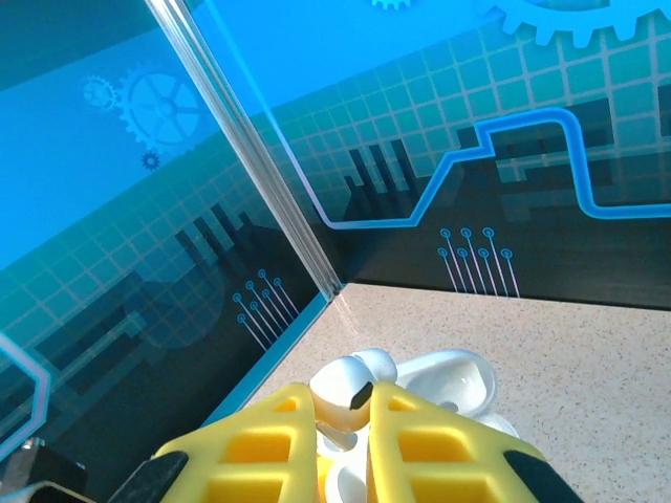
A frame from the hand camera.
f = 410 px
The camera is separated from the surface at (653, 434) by 41.8 centimeters.
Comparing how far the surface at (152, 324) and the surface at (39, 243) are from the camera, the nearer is the surface at (39, 243).
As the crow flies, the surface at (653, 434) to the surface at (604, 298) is 20.2 centimeters.
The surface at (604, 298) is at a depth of 57.0 centimeters.
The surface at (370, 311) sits 79.9 centimeters from the camera.
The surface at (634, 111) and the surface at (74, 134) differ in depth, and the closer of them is the surface at (634, 111).
